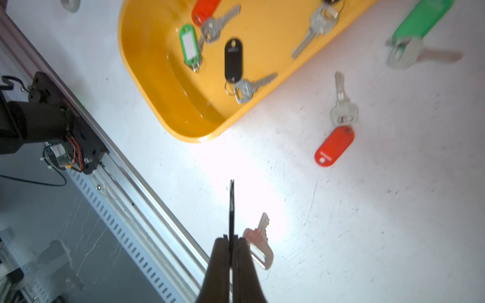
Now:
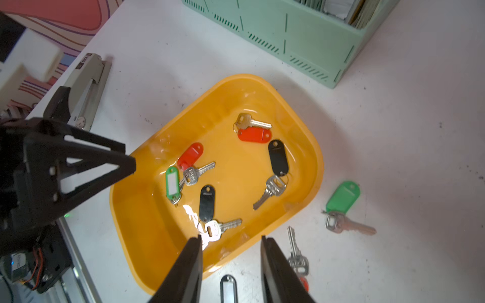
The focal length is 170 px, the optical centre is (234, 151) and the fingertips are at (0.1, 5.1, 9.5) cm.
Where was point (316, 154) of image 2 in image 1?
out of view
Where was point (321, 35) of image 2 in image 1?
out of view
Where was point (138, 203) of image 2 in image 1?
[155, 69]
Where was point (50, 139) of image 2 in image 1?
out of view
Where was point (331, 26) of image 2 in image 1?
out of view
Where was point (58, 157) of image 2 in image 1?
out of view
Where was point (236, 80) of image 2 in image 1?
out of view
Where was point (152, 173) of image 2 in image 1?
[163, 39]
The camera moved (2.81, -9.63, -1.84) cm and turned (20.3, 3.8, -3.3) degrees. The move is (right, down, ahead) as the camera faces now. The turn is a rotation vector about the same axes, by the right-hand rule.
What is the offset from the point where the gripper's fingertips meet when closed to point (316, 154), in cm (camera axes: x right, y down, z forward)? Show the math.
In image 1: out of view, so can't triangulate
Estimated depth ≈ 17.1 cm
Right of the camera = (x - centre x) * depth / focal length = (316 - 234) * 17.1 / 170 = 8.2 cm
Down from the camera = (y - centre y) * depth / focal length = (154 - 151) * 17.1 / 170 = 0.3 cm
From the fingertips = (right, down, depth) - fingertips = (8.2, 0.3, 17.1) - (0.1, 5.1, 9.5) = (8.1, -4.8, 7.6) cm
Between the fingers? no
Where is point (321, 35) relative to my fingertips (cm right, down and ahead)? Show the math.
In image 1: out of view, so can't triangulate
Estimated depth ≈ 18.6 cm
Right of the camera ≈ 9.6 cm
Down from the camera ≈ -11.8 cm
From the fingertips = (right, down, depth) - fingertips = (9.6, -11.8, 18.6) - (0.1, 5.1, 9.5) = (9.5, -16.9, 9.1) cm
Between the fingers? no
